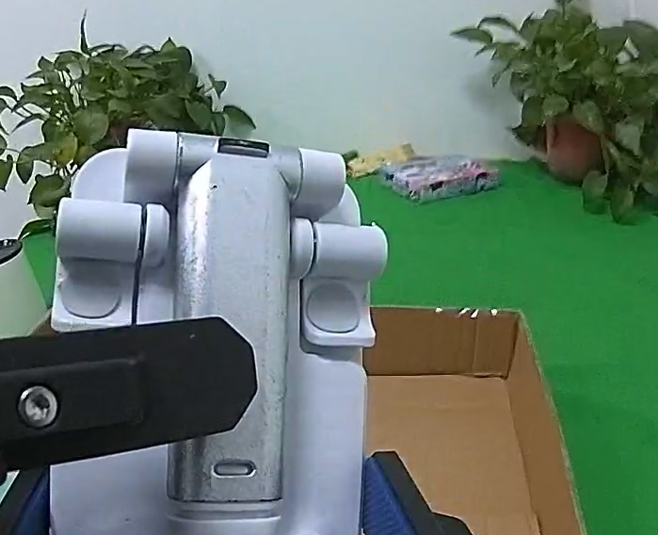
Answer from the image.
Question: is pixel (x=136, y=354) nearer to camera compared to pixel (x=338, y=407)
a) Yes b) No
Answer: a)

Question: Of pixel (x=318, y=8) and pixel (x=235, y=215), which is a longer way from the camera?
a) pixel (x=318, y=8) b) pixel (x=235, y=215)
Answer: a)

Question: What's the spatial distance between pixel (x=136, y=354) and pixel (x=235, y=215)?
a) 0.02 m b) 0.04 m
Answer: b)

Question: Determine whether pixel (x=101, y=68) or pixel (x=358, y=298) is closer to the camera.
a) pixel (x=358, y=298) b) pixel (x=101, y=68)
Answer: a)

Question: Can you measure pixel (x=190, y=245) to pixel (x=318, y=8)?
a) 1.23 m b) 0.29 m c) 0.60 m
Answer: a)

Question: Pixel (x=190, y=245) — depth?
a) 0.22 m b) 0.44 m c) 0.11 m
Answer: c)

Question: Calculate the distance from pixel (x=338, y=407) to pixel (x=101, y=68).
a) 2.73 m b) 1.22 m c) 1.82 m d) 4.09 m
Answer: b)

